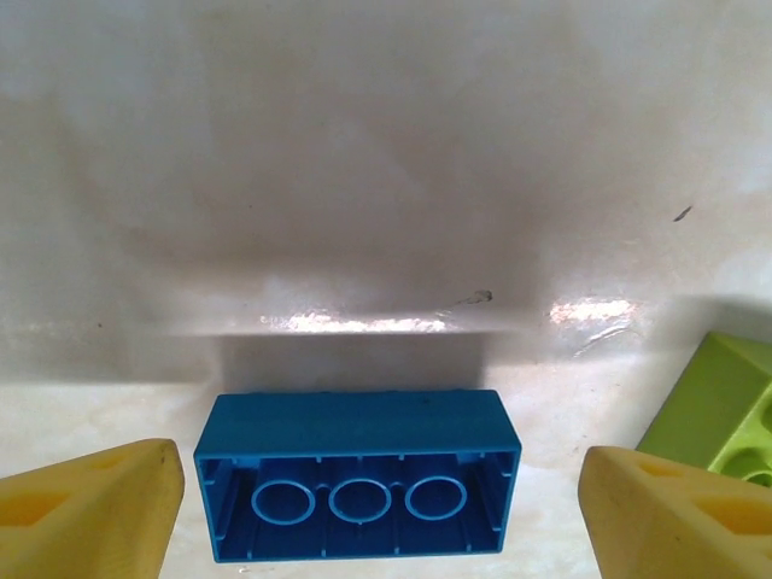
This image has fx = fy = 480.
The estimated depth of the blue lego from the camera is 4 inches.
